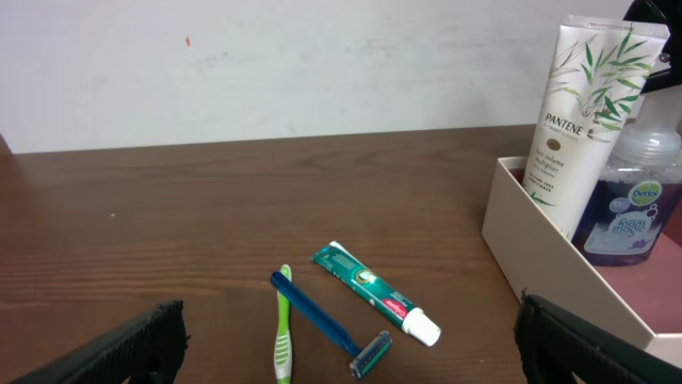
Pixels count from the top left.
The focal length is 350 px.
Input: Let me know the depth of point 460,62.
Output: It's about 557mm away.
Input: Estimate how far from the lens point 512,208 is.
Output: It's roughly 296mm from the lens.
Input: nearer the camera? point 558,353 or point 168,56
Output: The nearer one is point 558,353.
Input: Any idea how far point 512,208 is from point 168,56?
Output: They're about 527mm apart.
Input: How much distance separates the camera from point 165,162?
Output: About 552mm.
